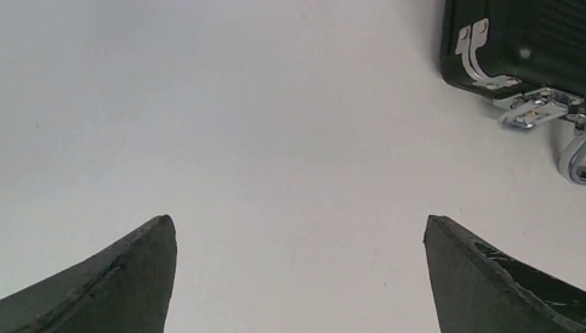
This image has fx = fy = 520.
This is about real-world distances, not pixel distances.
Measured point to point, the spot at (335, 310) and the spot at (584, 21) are 19.4 cm apart.
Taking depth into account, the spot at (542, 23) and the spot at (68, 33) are 22.2 cm apart.
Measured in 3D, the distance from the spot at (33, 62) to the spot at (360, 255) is 17.9 cm.
